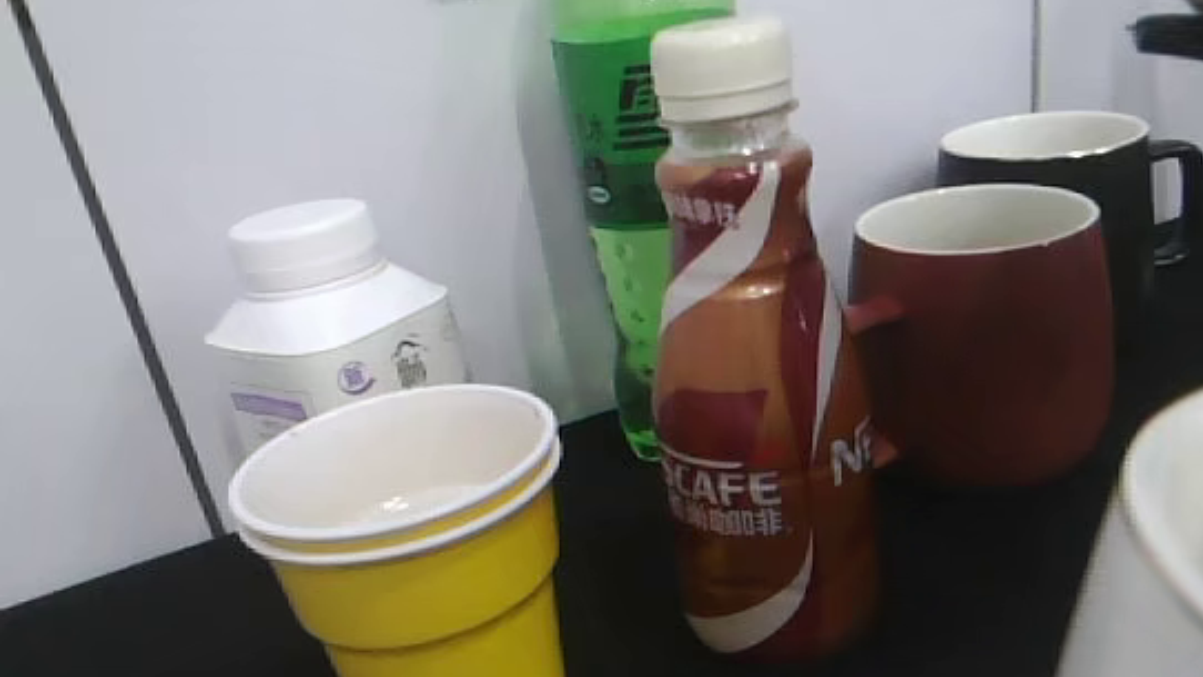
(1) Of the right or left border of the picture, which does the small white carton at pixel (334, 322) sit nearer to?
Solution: left
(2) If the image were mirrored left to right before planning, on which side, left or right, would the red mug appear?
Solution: left
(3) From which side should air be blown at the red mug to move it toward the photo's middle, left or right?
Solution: right
